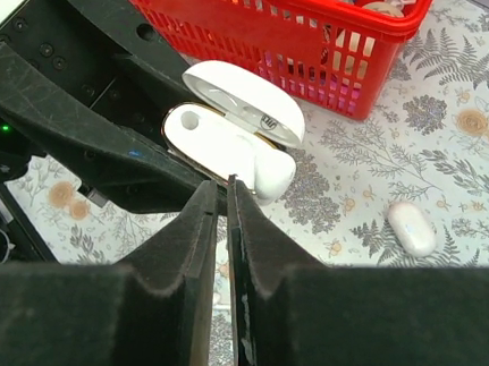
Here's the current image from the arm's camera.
How long is the lid at 252,103 at its longest point? Approximately 5.0 centimetres
How far away from the viewer does the lid at 252,103 sit? Approximately 16.3 centimetres
Give me the depth of the white charging case. Approximately 17.4 centimetres
Judging from the image, how far is the white charging case at 224,141 from the lid at 252,103? Approximately 2.1 centimetres
